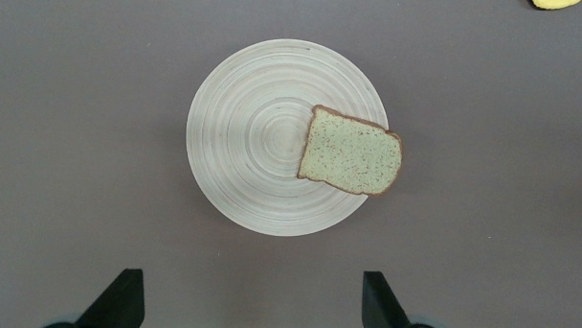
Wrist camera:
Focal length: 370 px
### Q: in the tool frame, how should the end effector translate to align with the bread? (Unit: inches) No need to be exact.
Right 5 inches; up 0 inches.

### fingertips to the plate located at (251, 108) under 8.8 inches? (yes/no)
No.

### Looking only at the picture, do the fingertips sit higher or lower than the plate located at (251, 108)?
Lower.

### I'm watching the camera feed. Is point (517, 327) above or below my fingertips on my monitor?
Below.

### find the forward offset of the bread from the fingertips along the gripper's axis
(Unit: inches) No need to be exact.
About 15 inches.

